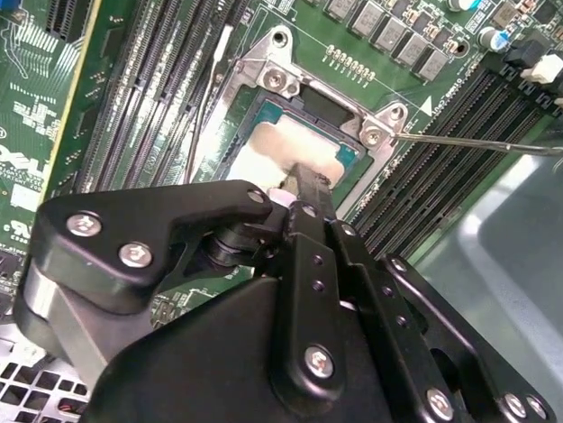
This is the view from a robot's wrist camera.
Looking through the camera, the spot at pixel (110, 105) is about 5 inches away.
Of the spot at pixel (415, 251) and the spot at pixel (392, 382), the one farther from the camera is the spot at pixel (415, 251).
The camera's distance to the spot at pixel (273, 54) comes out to 5 inches.
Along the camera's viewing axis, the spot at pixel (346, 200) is 7 inches out.
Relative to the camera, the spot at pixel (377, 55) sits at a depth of 5 inches.
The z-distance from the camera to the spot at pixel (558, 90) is 5 inches.
